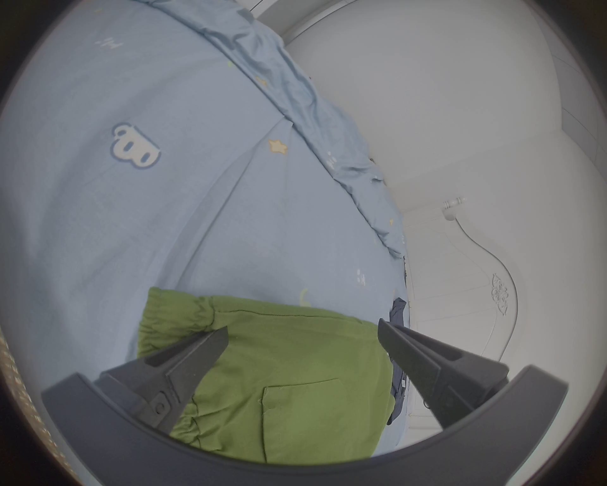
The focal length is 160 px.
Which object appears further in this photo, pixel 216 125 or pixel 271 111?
pixel 271 111

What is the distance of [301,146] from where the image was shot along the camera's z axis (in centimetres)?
30.3

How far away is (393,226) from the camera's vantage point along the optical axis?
2.026 ft

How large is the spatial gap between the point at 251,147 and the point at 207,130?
6.0 cm

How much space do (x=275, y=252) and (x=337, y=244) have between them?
6.14 inches

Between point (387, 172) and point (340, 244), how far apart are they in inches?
59.66

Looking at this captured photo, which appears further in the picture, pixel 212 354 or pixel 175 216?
pixel 175 216

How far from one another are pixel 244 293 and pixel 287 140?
265 millimetres

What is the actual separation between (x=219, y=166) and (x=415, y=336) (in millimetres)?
205

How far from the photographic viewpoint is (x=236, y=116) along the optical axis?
0.181 meters

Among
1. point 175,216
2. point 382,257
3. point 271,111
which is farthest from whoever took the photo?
point 382,257

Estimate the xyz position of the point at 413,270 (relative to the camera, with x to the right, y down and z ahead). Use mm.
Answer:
(722, 176, 940)

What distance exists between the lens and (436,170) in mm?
1231

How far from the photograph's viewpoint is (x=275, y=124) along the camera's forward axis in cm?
25.3

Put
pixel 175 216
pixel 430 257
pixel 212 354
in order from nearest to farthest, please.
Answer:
pixel 212 354 < pixel 175 216 < pixel 430 257

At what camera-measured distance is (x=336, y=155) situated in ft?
1.216

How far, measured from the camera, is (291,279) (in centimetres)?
18.7

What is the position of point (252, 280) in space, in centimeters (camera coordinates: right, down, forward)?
(-4.7, 3.5, 14.7)

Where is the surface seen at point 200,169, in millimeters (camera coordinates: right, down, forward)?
(-96, -69, 130)

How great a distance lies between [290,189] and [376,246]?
41.1cm

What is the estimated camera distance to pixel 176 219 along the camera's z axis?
0.347 feet

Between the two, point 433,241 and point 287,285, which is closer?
point 287,285

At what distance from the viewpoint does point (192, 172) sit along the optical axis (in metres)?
0.123
